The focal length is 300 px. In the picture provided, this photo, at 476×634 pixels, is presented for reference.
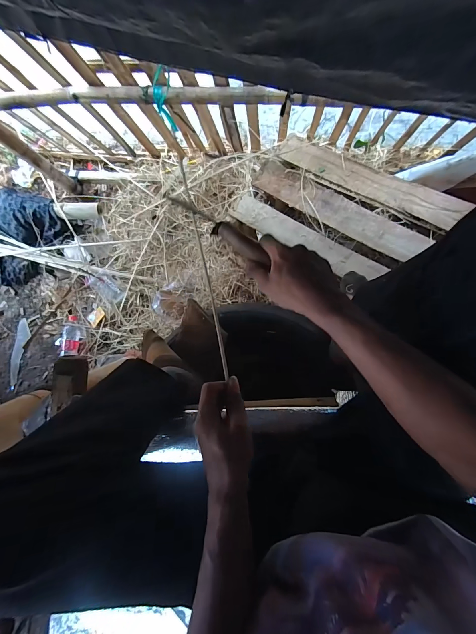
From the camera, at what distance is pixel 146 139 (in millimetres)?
1078

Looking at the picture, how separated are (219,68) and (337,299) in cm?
50.3

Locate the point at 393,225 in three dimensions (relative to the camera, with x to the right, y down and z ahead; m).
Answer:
(0.390, -0.230, 0.760)

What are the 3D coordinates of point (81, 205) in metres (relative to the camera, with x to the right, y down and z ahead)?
(-0.605, -0.431, 1.171)

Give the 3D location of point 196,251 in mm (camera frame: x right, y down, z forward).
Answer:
(-146, -226, 1050)

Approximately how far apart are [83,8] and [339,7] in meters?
0.333

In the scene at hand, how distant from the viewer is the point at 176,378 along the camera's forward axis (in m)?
0.610

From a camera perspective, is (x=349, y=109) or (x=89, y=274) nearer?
(x=349, y=109)

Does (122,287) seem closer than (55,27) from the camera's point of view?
No

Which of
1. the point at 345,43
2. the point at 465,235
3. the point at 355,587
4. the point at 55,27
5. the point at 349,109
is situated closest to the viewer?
the point at 355,587

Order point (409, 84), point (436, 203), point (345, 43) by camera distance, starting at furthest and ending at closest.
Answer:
point (436, 203) > point (409, 84) > point (345, 43)

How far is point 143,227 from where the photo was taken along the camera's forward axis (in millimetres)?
1144

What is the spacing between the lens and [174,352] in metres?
0.689

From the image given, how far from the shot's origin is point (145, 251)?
1.142m

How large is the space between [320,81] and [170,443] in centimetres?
67.6

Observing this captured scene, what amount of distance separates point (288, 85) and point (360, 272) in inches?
16.62

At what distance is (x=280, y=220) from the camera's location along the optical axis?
81.3 centimetres

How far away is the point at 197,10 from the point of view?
341 millimetres

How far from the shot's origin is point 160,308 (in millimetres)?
1038

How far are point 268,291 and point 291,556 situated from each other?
0.289 m

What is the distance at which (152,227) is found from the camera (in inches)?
44.97

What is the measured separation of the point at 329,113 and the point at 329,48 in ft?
2.938

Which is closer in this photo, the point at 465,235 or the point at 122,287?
the point at 465,235
